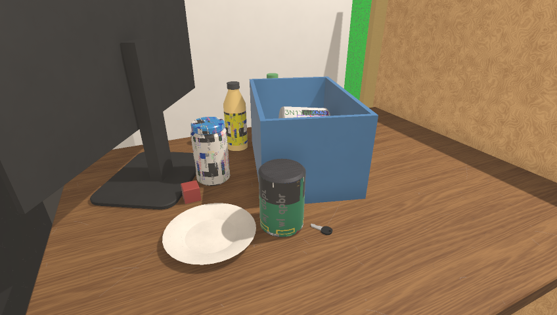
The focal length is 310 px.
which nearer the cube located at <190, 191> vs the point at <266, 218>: the point at <266, 218>
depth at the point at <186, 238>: 49.2 cm
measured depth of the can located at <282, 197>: 46.0 cm
